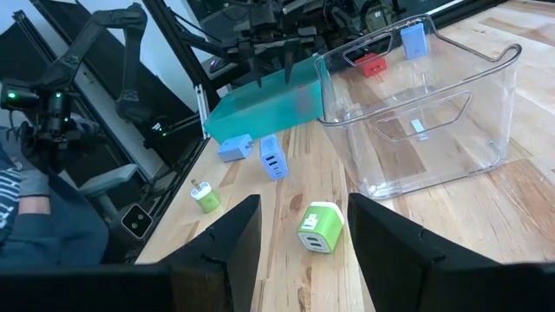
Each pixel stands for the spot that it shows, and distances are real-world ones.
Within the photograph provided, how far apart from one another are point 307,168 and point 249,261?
0.332m

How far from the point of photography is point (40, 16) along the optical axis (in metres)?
2.172

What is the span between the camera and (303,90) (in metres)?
0.499

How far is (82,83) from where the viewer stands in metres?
2.516

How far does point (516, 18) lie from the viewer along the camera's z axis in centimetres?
50.8

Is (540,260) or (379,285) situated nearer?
(379,285)

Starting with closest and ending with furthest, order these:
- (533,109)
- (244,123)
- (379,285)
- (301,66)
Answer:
(379,285) < (533,109) < (244,123) < (301,66)

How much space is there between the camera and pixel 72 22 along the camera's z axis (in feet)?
7.490

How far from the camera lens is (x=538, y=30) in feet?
1.441

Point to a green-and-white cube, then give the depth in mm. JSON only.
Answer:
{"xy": [320, 227], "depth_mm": 261}

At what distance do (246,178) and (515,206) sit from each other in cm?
34.2

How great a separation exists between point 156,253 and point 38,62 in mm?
2674

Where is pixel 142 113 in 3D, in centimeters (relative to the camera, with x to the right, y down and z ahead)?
(-41.5, -12.4, 82.6)

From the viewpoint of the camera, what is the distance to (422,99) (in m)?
0.221

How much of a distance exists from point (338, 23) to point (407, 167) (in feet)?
1.609

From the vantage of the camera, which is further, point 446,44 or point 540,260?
point 446,44

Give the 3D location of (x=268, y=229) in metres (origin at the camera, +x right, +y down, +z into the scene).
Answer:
(-0.018, 0.088, 0.338)

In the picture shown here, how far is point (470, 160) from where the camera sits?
261mm
